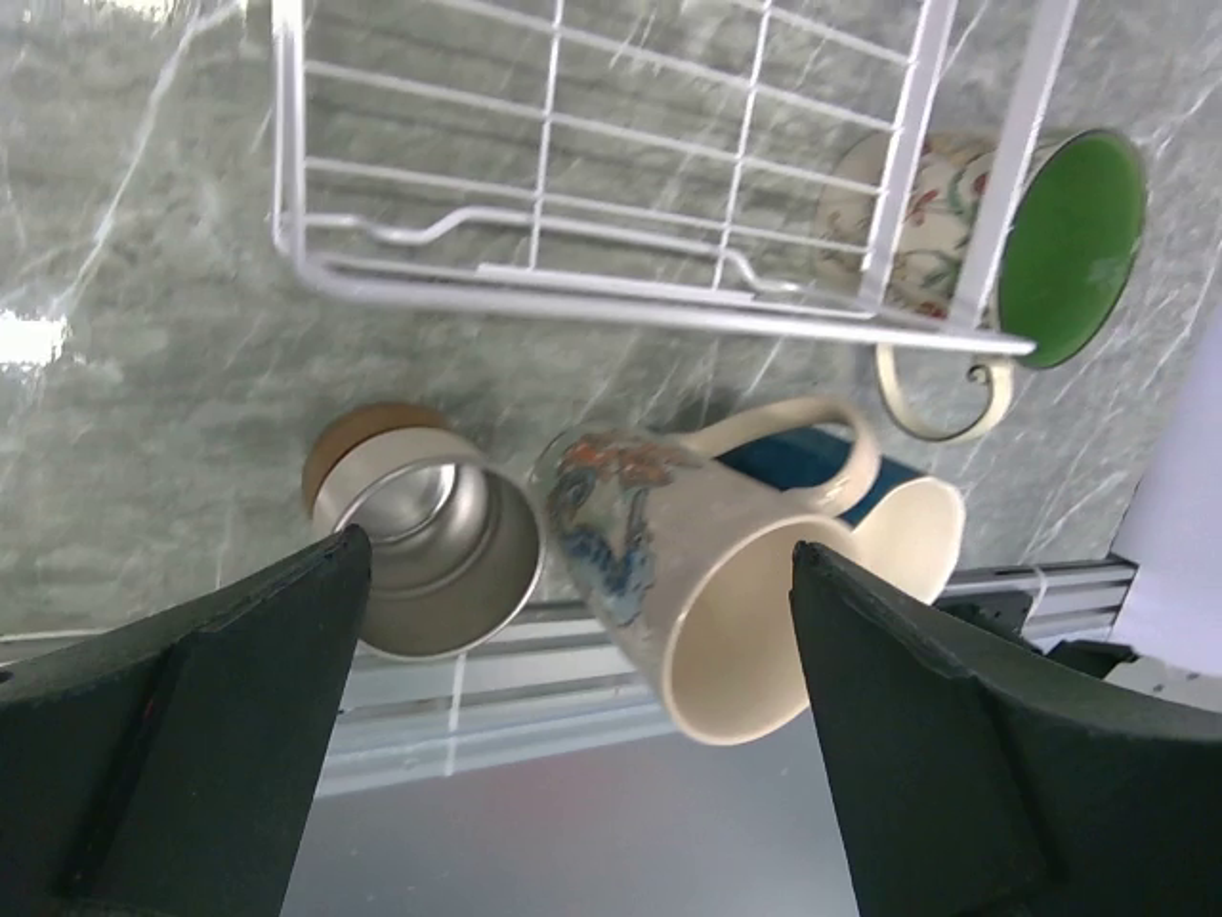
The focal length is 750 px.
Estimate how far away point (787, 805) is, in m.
0.570
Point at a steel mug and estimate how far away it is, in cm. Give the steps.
Position in the image: (430, 545)
Edge pixels: (375, 404), (479, 642)
Size in the image = sqrt((479 - 375)^2 + (642 - 404)^2) = 260 px
True size ≈ 10.2 cm
Depth = focal length * true size / size in the image = 750 * 10.2 / 260 = 29.4 cm
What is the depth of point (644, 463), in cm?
30.4
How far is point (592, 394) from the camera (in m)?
0.357
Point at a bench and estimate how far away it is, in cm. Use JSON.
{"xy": [153, 287], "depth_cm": 25.4}
